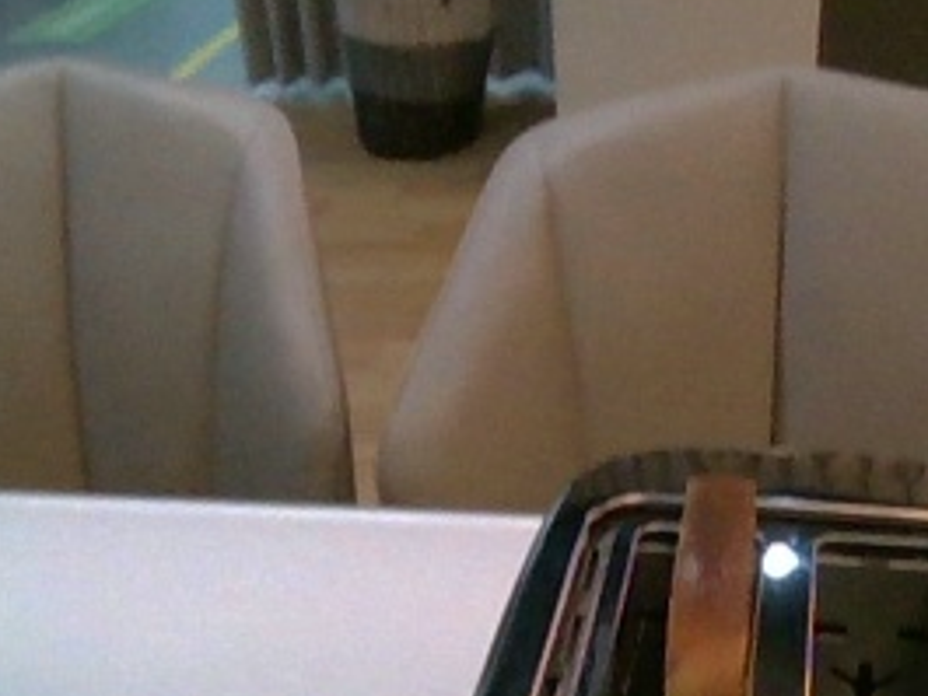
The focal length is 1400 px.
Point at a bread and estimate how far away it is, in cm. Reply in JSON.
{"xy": [712, 610], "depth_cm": 31.7}
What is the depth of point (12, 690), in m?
0.652
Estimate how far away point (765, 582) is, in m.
0.396
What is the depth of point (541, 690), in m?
0.359
